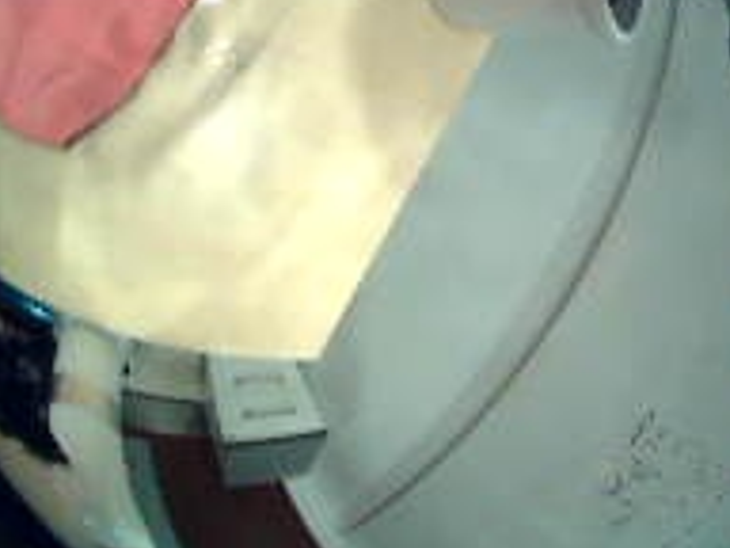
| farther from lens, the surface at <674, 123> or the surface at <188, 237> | the surface at <674, 123> |
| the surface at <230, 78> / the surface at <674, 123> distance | 0.84 metres |
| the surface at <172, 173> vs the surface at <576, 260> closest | the surface at <172, 173> |
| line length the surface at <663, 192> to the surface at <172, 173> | 0.84 metres |
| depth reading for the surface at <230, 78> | 0.21 metres |
